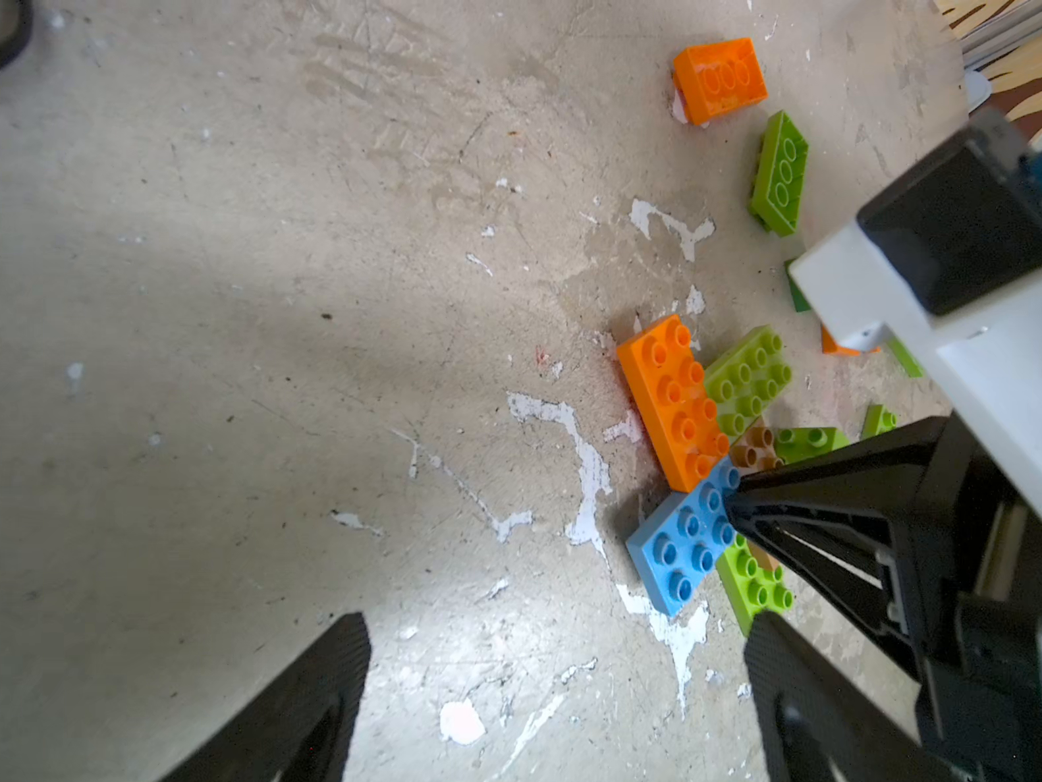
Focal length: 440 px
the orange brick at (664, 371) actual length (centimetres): 6
